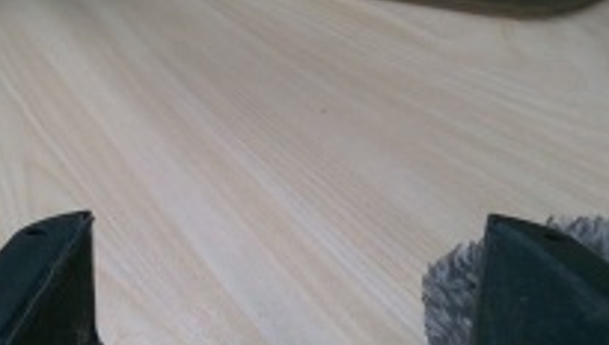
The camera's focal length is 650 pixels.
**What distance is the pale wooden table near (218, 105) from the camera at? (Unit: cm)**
27.0 centimeters.

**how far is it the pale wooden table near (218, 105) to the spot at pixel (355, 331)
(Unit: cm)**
12.6 centimeters.

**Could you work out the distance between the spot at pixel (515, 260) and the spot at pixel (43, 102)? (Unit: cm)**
28.2 centimeters.

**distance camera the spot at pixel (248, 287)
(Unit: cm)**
20.2 centimeters.

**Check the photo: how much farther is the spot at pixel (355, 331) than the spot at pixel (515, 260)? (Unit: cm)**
8.8 centimeters.

